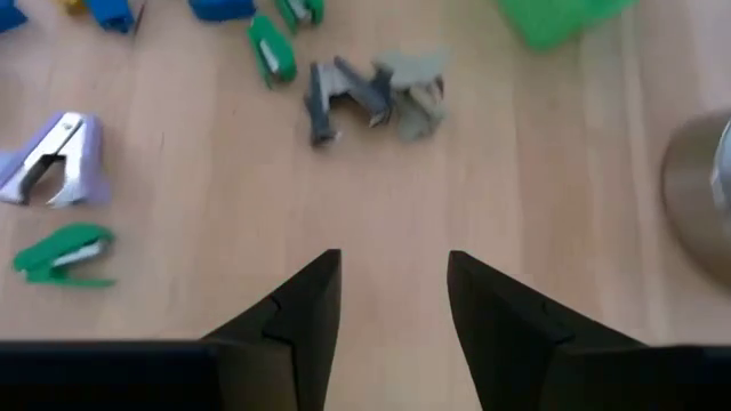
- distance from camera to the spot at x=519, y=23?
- It's roughly 244 mm from the lens.
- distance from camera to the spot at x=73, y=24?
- It's roughly 217 mm from the lens.
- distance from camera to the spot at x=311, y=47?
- It's roughly 233 mm from the lens.
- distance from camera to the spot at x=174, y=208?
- It's roughly 204 mm from the lens.
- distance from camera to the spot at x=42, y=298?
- It's roughly 188 mm from the lens.
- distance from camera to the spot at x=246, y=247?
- It's roughly 205 mm from the lens.
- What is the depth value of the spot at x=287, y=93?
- About 225 mm.
